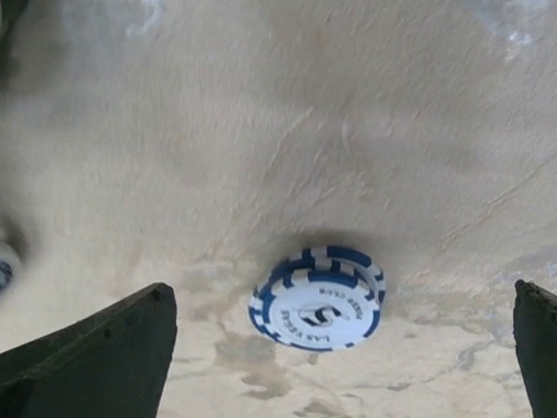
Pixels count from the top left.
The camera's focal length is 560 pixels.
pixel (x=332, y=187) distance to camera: 0.174 meters.
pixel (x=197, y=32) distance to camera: 0.145 meters.
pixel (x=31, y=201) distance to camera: 0.188 meters.
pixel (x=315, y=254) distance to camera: 0.190 meters.
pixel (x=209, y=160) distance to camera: 0.171 meters.
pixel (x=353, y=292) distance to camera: 0.180 meters.
